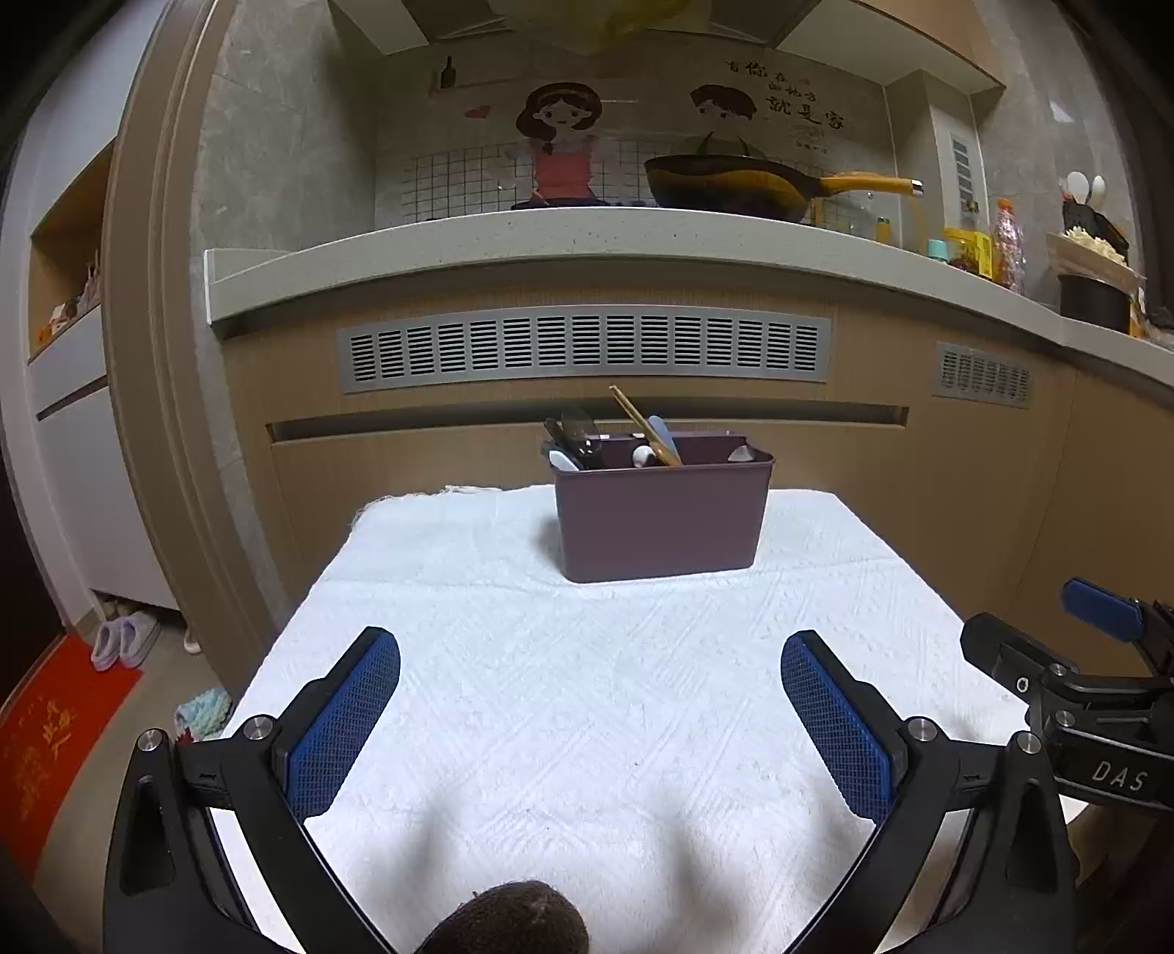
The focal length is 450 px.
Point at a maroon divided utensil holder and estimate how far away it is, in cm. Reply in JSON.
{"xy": [629, 521], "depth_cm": 36.7}
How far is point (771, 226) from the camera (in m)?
0.399
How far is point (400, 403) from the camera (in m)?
0.497
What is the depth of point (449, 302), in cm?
45.3
